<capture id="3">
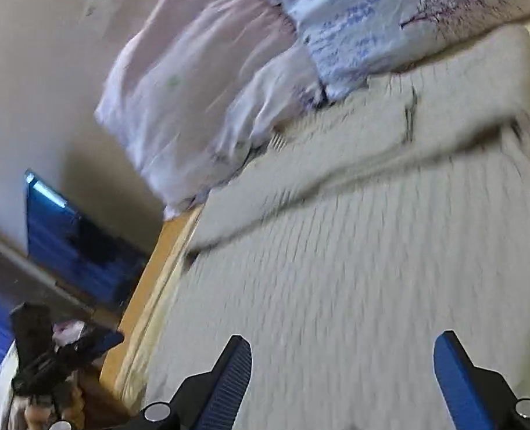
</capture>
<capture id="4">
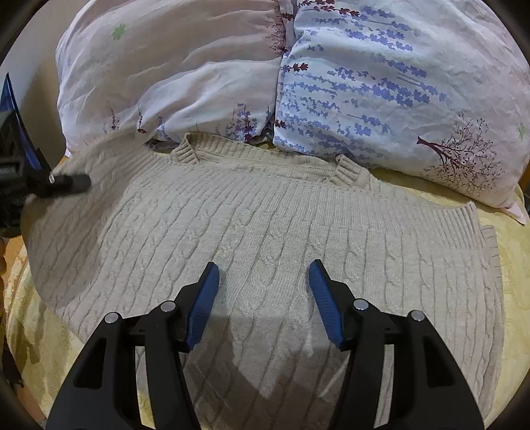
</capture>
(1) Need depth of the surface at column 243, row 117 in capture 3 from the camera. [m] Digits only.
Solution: 0.557
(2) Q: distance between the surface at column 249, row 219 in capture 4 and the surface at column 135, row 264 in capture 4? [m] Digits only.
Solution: 0.086
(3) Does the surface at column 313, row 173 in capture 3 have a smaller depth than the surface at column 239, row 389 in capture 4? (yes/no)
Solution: No
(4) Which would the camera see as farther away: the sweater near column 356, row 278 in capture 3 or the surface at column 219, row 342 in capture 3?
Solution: surface at column 219, row 342 in capture 3
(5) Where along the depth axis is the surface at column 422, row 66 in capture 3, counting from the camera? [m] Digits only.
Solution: 0.362
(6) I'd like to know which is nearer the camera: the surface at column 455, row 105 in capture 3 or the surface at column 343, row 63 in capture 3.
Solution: surface at column 455, row 105 in capture 3
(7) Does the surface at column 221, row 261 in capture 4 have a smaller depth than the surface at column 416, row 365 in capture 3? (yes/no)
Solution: Yes
